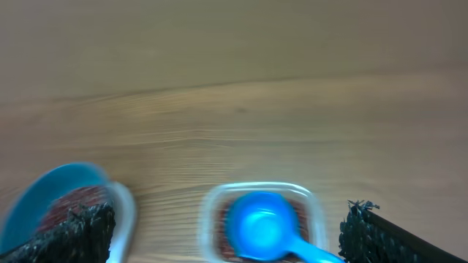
> How close are the fingertips to the blue scoop near 262,229, distance-wise in cm? Leave out the unit.
27.0
> Hey, is the bowl near 224,193 within 13 centimetres of your fingertips right now? (yes/no)
no
